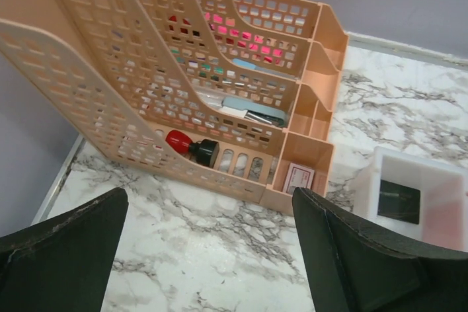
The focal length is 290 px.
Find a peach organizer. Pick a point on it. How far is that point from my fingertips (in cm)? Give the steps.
Where the fingertips would meet: pixel (211, 194), depth ≈ 14.9 cm
Peach organizer: pixel (117, 55), depth ≈ 32.9 cm
Ahead = object depth − fingertip depth = 32.9 − 14.9 = 18.0 cm
Right of the fingertips ≈ -11.6 cm
Down from the fingertips ≈ -13.8 cm
Total distance = √(ahead² + right² + down²) = √(18.0² + (-11.6)² + (-13.8)²) = 25.5 cm
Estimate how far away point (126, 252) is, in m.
0.399
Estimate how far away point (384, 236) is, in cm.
8.2
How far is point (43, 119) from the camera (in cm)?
42.5
